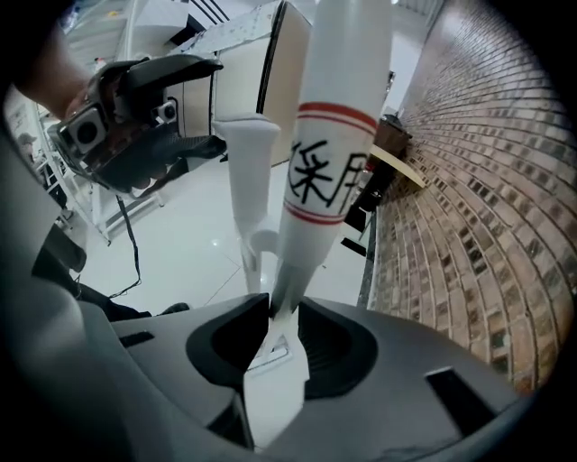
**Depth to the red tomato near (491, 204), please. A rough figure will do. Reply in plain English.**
I can't see the red tomato here.

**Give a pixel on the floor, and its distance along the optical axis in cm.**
(180, 263), 73 centimetres

